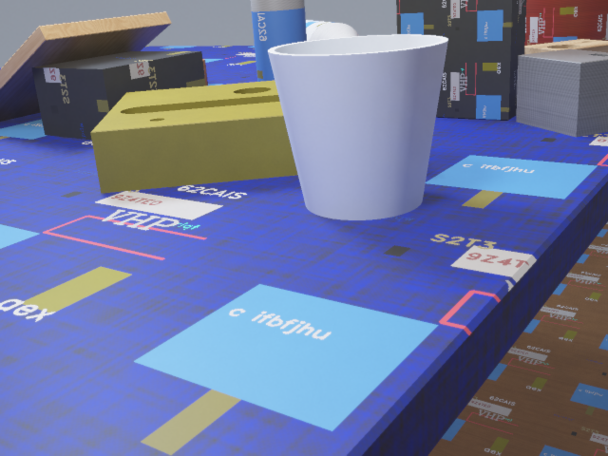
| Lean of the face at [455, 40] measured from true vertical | 0° |
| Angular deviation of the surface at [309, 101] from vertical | 9° |
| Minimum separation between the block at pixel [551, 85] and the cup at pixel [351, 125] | 144 mm |
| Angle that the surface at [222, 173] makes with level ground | 90° |
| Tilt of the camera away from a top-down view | 70° |
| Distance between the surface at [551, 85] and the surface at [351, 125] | 226 mm |
